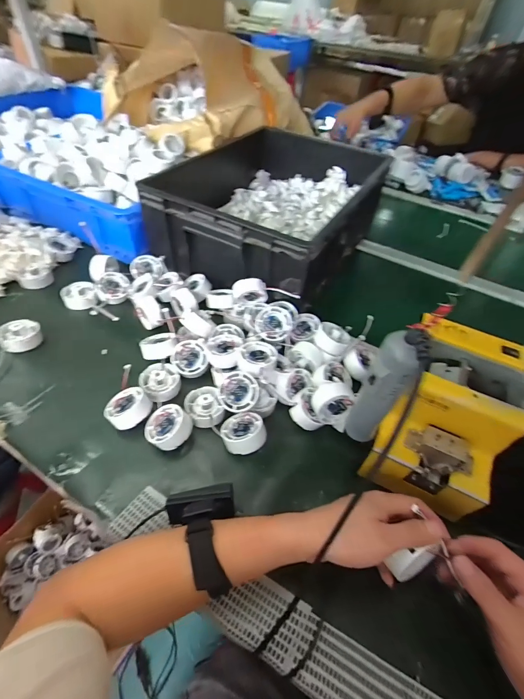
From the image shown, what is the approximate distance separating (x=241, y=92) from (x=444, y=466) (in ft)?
3.35

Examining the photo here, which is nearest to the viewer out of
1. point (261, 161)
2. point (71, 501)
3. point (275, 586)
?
point (275, 586)

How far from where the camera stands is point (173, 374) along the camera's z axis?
0.51 metres

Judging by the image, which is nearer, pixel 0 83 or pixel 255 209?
pixel 255 209

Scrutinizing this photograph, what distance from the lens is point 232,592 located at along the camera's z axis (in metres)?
0.34

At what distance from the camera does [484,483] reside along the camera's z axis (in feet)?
1.19

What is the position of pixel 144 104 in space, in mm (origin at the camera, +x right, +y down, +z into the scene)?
(-316, -657, 904)

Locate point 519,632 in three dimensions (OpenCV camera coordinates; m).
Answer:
(0.207, 0.227, 0.271)

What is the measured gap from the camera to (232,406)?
0.45m

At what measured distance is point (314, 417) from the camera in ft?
1.45

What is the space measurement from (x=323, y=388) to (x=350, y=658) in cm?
26.7

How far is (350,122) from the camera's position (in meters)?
1.06

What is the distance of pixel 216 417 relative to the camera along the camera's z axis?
18.43 inches

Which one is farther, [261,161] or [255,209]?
[261,161]

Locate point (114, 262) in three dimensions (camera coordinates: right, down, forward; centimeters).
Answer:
(-29.0, -17.0, 65.9)

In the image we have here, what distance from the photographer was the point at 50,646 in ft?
0.71

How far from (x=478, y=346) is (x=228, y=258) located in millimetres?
407

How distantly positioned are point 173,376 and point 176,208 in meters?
0.29

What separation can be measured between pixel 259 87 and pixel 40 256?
720 mm

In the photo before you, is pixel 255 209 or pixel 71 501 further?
pixel 255 209

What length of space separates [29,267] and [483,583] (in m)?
0.81

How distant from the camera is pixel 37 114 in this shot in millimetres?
1016

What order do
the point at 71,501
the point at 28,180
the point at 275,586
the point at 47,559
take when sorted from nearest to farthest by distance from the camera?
the point at 275,586, the point at 71,501, the point at 28,180, the point at 47,559
